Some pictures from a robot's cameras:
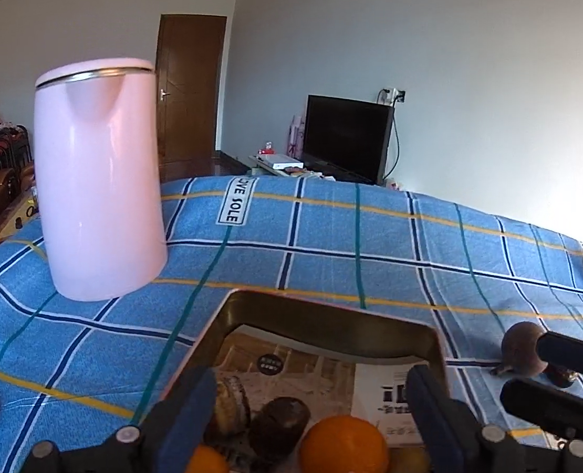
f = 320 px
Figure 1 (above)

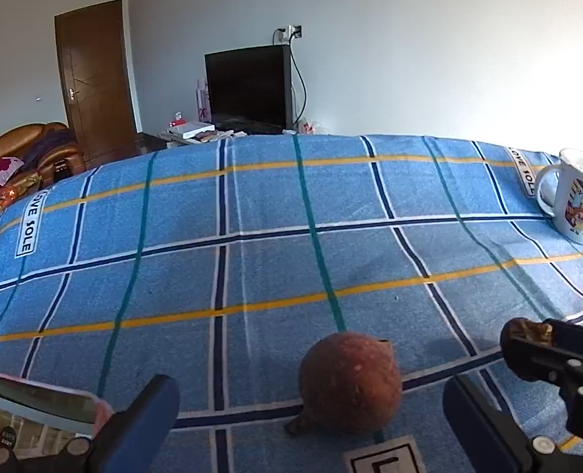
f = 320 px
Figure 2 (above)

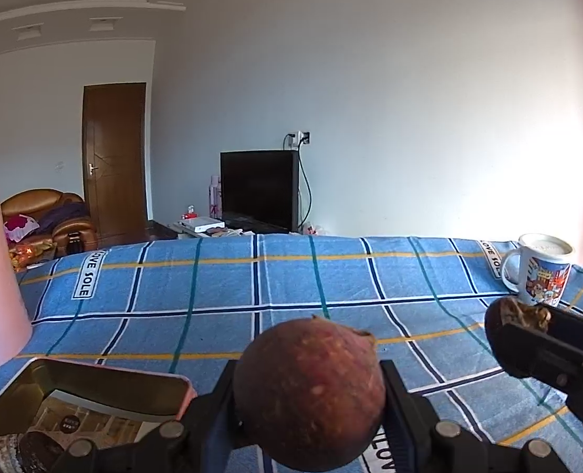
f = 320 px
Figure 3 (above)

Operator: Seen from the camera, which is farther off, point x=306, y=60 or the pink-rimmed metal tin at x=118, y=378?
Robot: point x=306, y=60
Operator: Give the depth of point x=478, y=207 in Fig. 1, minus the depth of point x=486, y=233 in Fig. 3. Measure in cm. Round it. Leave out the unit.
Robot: 21
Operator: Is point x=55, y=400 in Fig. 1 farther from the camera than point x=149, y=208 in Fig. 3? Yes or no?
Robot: No
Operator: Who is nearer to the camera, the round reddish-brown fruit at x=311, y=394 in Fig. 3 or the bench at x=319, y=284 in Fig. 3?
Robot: round reddish-brown fruit
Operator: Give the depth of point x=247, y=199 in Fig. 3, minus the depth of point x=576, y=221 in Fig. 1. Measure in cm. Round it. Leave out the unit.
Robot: 109
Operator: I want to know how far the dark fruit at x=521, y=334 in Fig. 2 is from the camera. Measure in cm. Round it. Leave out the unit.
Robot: 14
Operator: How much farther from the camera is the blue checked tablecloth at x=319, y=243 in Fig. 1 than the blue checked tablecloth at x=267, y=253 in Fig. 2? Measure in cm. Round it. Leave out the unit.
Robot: 12
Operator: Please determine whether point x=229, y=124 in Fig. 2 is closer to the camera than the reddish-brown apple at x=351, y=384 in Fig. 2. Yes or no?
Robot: No
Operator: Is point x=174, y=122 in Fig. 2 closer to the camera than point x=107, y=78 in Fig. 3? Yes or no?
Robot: Yes
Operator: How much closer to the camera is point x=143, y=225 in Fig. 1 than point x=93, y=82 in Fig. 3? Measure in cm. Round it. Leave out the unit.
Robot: 296
